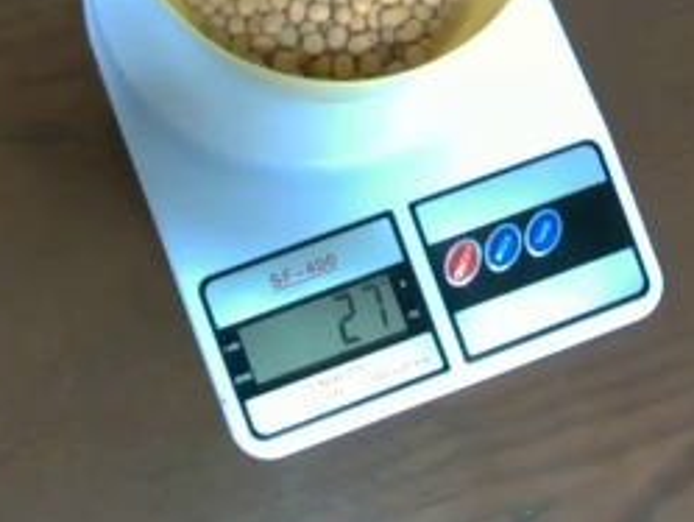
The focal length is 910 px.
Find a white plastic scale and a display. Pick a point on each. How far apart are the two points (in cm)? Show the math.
White plastic scale: pixel (402, 230), depth ~ 29.6 cm
Display: pixel (347, 322), depth ~ 29.4 cm
Difference in the image plane ~ 3.5 cm
Depth difference = 29.6 - 29.4 = 0.2 cm
Total distance = sqrt(difference in the image plane**2 + depth difference**2) = sqrt(3.5**2 + 0.2**2) = 3.5 cm
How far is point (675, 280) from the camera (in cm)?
31.6
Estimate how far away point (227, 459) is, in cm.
30.3
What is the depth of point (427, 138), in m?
0.296
